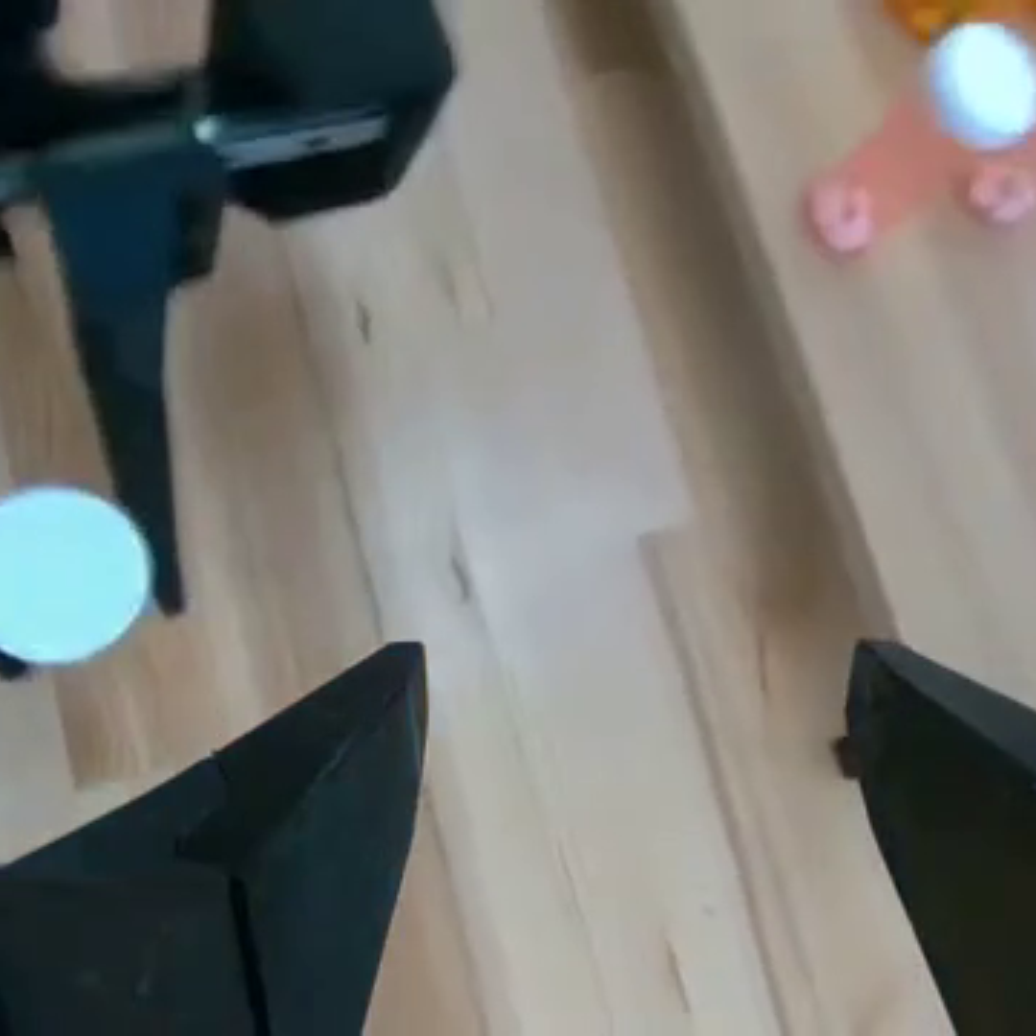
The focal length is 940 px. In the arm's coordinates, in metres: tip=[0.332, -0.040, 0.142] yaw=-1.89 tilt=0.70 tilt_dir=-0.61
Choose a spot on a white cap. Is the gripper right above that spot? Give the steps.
White cap: at (56, 565)
Spot straight below the gripper: (465, 761)
Gap right in the image ≈ -0.077 m
Gap up in the image ≈ 0.021 m
Image right, in the arm's axes = (cos(yaw), sin(yaw)) = (cos(-1.89), sin(-1.89)) = (-0.314, -0.949)
Image up, in the arm's axes = (-sin(yaw), cos(yaw)) = (0.949, -0.314)
Move = gap right * image right + gap up * image up = -0.077 * (-0.314, -0.949) + 0.021 * (0.949, -0.314) = (0.044, 0.066) m
New position = tip + move = (0.332, -0.040) + (0.044, 0.066) = (0.376, 0.026) m
Length of the move = sqrt(0.044^2 + 0.066^2) = 0.079 m
Lined up (within 0.02 m)? 0.079 >= 0.02, so no
